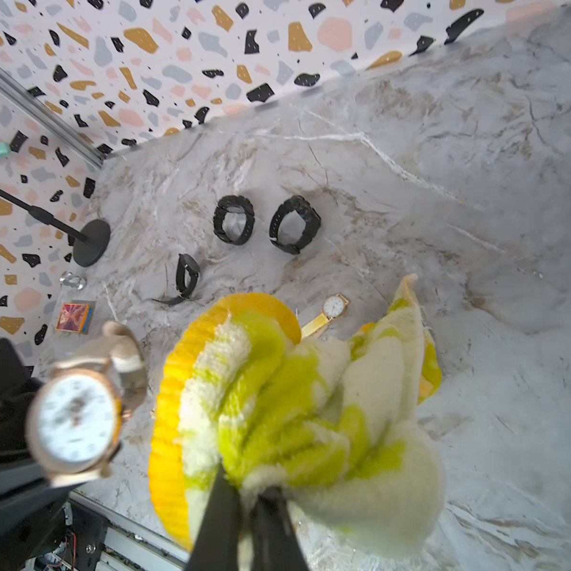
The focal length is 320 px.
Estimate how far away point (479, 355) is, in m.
0.35
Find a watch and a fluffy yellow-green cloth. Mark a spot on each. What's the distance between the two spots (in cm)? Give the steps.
Watch: pixel (79, 411), depth: about 10.8 cm
Fluffy yellow-green cloth: pixel (273, 405), depth: about 9.4 cm
Gap in the image plane: about 6.5 cm
Depth gap = 10.8 - 9.4 = 1.4 cm
Total distance = sqrt(gap in the image plane^2 + depth gap^2) = sqrt(6.5^2 + 1.4^2) = 6.6 cm
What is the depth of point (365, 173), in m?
0.49
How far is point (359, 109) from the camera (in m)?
0.53
